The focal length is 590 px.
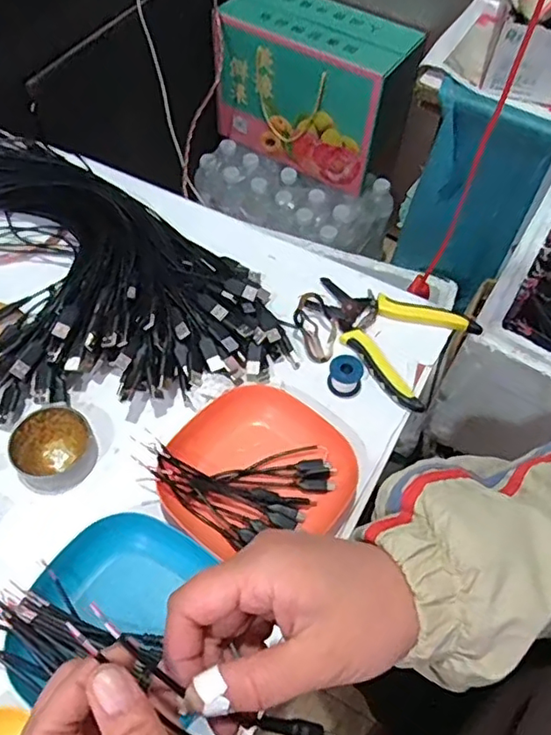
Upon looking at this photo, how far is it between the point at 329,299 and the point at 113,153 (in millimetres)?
460

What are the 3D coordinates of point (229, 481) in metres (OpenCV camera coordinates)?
(-0.037, 0.091, 0.473)

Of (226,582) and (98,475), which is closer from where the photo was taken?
(226,582)

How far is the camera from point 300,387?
1.751 feet

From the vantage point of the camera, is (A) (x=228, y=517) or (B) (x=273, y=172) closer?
(A) (x=228, y=517)

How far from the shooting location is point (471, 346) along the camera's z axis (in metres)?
0.610

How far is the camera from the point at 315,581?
24.9 cm

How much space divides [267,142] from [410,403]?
74.5 centimetres

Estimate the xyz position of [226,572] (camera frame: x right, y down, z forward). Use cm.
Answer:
(-2.1, 8.9, 25.6)

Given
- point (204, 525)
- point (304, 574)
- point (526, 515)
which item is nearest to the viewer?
point (304, 574)

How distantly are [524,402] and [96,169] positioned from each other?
545 millimetres

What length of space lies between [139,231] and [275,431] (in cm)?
25.1

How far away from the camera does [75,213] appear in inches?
23.22

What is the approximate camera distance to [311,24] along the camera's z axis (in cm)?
95.7

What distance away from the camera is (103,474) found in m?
0.482

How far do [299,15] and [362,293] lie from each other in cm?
62.9

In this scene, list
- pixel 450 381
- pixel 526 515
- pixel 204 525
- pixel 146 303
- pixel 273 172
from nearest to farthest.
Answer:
pixel 526 515
pixel 204 525
pixel 146 303
pixel 450 381
pixel 273 172

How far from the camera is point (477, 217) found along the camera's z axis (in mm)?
891

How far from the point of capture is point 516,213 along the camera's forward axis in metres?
0.860

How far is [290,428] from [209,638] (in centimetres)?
23.8

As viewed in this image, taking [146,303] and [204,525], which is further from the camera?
[146,303]

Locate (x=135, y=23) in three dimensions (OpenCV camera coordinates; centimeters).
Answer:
(-18.9, -46.6, 79.6)

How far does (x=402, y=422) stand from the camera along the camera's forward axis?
0.515 meters
